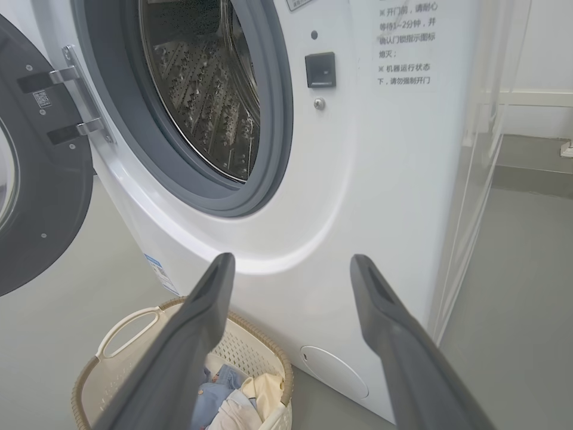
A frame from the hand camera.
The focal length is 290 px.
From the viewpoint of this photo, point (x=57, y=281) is 34.0 in away.
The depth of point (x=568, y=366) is 17.3 in.
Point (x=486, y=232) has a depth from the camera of 29.4 in.
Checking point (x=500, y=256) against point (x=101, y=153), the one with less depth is point (x=101, y=153).
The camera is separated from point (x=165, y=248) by 21.7 in.
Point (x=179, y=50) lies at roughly 22.0 in from the camera.
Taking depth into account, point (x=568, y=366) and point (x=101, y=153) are 33.5 in apart.
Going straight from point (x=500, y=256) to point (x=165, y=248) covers 29.0 in.
